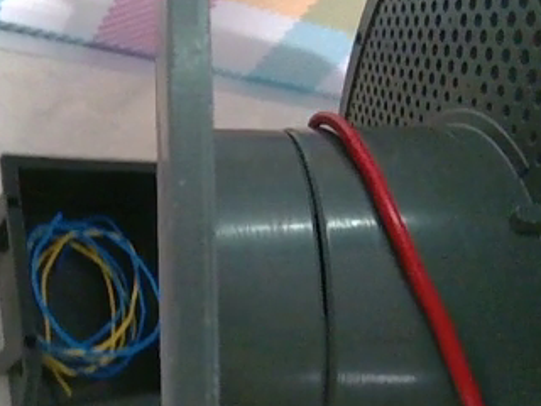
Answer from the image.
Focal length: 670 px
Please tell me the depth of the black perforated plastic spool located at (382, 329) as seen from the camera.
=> 12.0 centimetres
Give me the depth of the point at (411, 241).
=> 12.3 centimetres
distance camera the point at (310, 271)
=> 12.1 centimetres
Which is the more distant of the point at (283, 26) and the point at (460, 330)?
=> the point at (283, 26)
